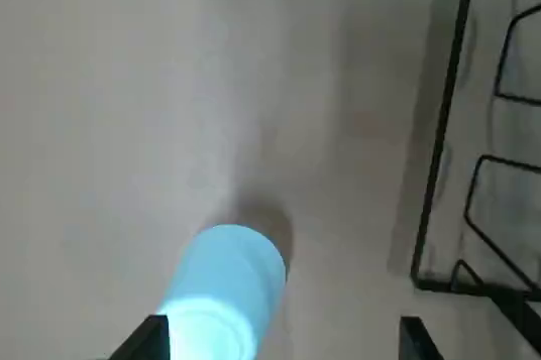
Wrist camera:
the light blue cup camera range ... 187mm
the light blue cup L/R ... Left
